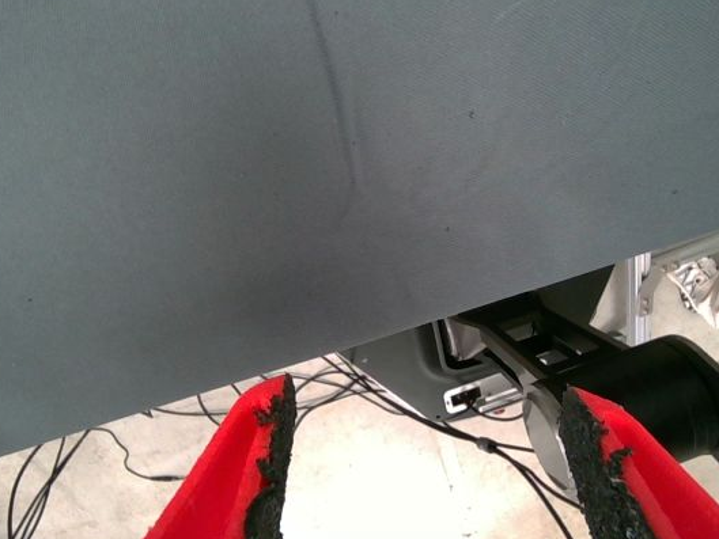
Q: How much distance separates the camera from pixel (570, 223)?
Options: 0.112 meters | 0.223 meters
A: 0.223 meters
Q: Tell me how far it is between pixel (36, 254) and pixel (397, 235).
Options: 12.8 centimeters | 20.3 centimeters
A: 12.8 centimeters
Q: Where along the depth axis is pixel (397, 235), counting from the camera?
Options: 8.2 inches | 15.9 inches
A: 8.2 inches
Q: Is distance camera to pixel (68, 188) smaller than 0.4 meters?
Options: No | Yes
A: Yes
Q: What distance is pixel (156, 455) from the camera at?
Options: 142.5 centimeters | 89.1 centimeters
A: 142.5 centimeters
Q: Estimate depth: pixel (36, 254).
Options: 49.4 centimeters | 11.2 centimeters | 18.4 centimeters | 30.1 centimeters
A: 18.4 centimeters
